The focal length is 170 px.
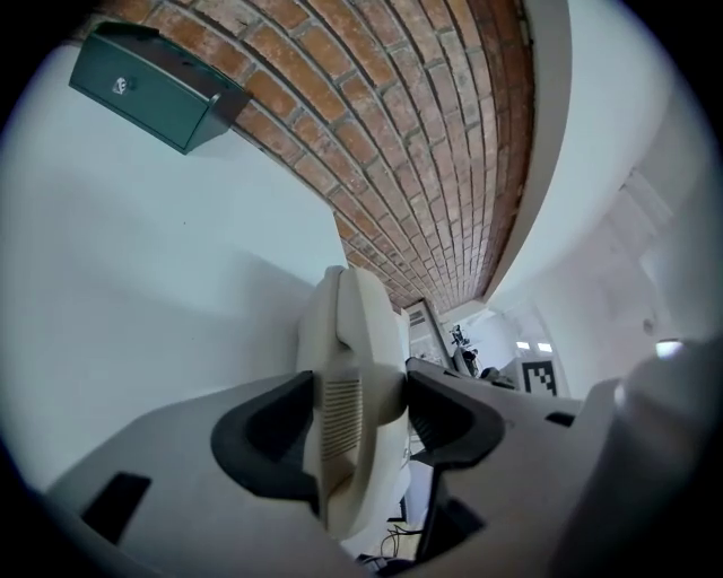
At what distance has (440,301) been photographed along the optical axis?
67.66 inches

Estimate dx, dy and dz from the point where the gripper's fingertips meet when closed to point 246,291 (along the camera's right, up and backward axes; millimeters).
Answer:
(-125, 50, -45)

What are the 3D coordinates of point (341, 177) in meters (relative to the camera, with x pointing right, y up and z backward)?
(-0.049, 0.273, -0.376)

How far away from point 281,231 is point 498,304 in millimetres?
2822

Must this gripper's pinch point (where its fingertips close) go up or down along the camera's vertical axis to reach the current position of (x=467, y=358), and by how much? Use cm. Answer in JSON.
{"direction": "down", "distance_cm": 51.5}

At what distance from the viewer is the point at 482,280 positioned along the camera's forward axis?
5.060ft

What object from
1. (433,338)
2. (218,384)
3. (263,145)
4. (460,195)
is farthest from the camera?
(433,338)

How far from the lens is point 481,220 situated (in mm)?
678

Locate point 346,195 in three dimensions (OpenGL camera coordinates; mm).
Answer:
(-41, 250, -425)

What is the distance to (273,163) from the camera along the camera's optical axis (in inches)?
11.40

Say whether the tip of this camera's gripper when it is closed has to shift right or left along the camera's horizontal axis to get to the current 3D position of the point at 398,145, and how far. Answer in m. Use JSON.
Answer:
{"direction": "right", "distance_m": 0.079}

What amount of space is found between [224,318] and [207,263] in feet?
0.182

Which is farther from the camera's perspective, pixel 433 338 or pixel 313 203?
pixel 433 338

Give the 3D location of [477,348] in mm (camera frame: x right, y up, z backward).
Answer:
(4598, -2387, -5840)

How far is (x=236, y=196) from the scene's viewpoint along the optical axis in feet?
0.598

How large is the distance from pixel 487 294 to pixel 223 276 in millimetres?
2438

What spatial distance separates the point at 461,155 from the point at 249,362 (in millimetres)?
643

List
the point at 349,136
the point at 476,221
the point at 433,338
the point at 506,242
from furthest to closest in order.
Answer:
the point at 433,338 → the point at 506,242 → the point at 476,221 → the point at 349,136

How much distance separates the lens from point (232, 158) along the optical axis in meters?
0.190

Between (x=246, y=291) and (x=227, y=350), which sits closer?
(x=227, y=350)

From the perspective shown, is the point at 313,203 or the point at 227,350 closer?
the point at 227,350

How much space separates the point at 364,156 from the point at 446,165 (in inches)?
9.98

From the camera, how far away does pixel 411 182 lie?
1.425 ft

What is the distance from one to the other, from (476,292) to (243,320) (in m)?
2.362

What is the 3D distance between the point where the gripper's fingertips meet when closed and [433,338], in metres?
1.378

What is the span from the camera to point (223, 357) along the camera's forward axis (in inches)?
4.38

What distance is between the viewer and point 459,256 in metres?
0.934
